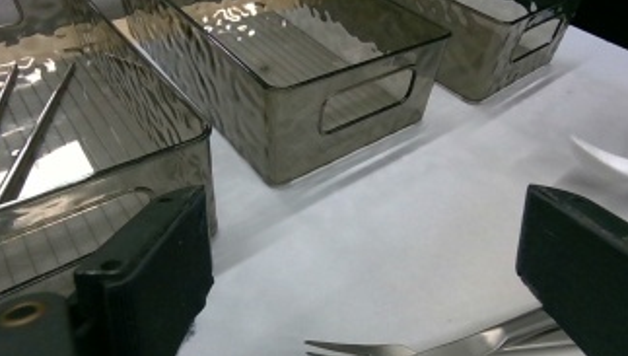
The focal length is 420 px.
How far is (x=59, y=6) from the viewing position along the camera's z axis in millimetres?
355

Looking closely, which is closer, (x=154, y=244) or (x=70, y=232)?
(x=154, y=244)

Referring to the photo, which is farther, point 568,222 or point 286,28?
point 286,28

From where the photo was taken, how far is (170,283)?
0.076 m

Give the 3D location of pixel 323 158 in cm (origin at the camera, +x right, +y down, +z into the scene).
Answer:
(0.7, -1.3, 29.0)

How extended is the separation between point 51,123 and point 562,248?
331mm

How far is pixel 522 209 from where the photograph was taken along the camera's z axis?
0.284 metres

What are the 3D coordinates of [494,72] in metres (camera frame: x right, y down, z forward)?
(0.154, -0.090, 0.353)

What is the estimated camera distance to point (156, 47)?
1.179ft

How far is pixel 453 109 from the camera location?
14.26 inches

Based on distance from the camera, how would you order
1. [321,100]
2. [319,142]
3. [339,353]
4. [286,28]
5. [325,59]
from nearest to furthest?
1. [339,353]
2. [321,100]
3. [319,142]
4. [325,59]
5. [286,28]

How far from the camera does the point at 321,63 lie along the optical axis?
0.396m

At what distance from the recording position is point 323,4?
39.6 centimetres

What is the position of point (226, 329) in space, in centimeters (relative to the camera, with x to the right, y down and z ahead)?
(-4.3, 7.5, 21.0)

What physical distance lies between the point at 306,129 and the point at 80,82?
20.7 centimetres

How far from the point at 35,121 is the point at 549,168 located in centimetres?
38.0

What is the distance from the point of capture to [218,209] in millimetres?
264

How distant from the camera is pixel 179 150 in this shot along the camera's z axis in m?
0.190

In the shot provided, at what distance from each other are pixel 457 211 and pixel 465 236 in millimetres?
21

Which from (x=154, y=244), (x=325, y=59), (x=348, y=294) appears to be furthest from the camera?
(x=325, y=59)

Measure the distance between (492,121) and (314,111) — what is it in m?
0.184

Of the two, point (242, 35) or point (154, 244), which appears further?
point (242, 35)

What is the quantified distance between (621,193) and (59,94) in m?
0.431
